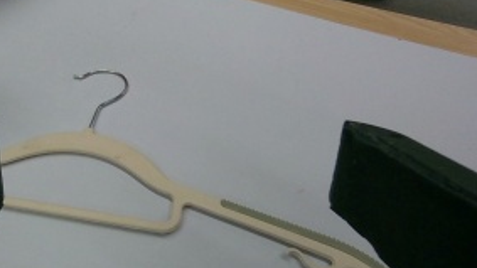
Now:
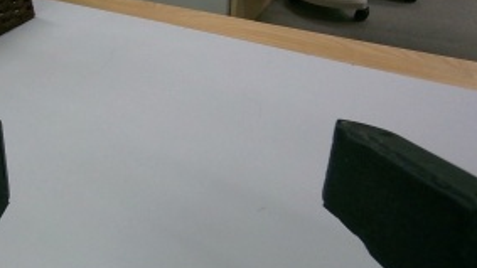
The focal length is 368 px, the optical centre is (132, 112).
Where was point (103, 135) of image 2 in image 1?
[125, 102]
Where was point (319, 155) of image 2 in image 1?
hidden
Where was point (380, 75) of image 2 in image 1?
[430, 52]
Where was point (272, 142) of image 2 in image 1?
[310, 119]
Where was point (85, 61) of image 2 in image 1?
[104, 21]
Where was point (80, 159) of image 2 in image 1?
[99, 126]
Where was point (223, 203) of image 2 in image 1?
[257, 182]
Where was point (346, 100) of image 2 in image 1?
[392, 77]
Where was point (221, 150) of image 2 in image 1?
[254, 125]
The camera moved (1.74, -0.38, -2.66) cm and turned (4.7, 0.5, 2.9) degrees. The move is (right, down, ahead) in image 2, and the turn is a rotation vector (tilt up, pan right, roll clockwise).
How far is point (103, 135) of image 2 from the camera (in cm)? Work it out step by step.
Same point in image 1: (125, 102)
Lens distortion: small
Without the rotation = (125, 102) rotated by (-4.7, -0.5, -2.9) degrees = (122, 133)
Disparity in x = 122 − 103 = 19 px
Pixels from centre = 122 − 132 = -10 px
Depth = (focal length × move right − pixels from centre × move ahead) ÷ disparity = (368 × 1.74 − (-10) × (-2.66)) ÷ 19 = (640.32 − 26.6) ÷ 19 = 613.72 ÷ 19 = 32.3 cm
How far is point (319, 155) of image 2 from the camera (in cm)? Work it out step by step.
Same point in image 1: hidden, so can't triangulate
Depth ≈ 28.5 cm
